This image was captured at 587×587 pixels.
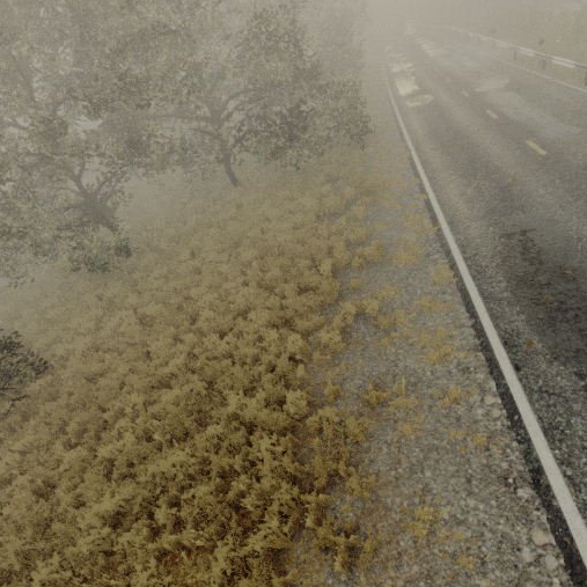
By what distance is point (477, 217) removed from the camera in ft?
33.4

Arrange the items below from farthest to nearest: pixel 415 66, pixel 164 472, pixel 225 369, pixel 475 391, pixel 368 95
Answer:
pixel 415 66 → pixel 368 95 → pixel 225 369 → pixel 164 472 → pixel 475 391

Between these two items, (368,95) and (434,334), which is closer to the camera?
(434,334)

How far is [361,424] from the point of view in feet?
20.0

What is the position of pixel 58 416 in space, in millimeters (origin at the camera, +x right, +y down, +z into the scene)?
(-5526, 2900, 8840)

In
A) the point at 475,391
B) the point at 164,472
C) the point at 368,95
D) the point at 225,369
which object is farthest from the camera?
the point at 368,95

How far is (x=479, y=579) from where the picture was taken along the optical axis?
14.0ft

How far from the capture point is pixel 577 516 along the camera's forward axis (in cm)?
431

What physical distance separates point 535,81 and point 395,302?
1747 cm

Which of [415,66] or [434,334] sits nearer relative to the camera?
[434,334]

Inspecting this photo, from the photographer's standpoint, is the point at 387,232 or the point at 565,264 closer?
the point at 565,264

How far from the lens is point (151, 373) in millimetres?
9472

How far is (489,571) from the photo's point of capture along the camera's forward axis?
4305mm

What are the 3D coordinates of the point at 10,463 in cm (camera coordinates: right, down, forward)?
(-628, 380, 837)

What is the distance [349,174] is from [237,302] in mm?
9282

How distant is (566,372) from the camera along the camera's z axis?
5754mm

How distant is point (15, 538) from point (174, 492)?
2796 millimetres

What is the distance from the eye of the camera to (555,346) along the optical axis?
6180 millimetres

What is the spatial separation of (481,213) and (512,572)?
8604 millimetres

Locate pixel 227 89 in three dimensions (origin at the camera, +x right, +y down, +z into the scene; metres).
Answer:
(-3.49, -10.82, 20.07)

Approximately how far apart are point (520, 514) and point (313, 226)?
10554mm

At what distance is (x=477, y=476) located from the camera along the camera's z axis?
5.17 meters
